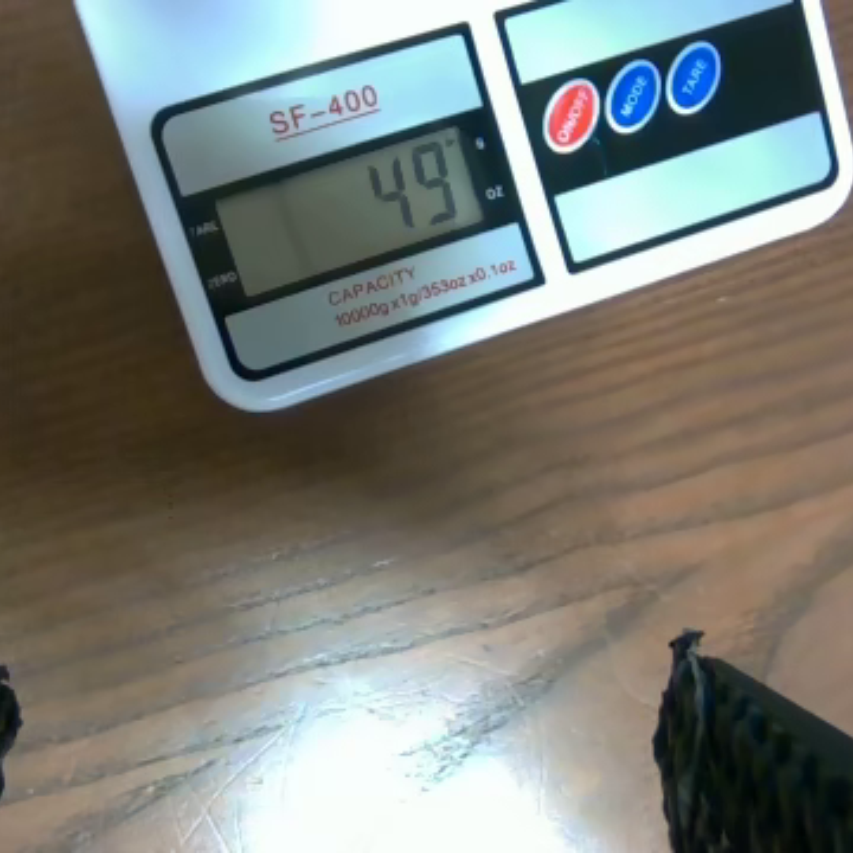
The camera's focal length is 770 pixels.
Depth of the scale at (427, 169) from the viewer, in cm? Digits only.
15.4

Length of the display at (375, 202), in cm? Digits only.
5.0

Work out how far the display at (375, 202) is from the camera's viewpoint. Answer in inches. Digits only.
6.0

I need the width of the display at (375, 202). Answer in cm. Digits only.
1.9

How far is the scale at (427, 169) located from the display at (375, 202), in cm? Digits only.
1.3

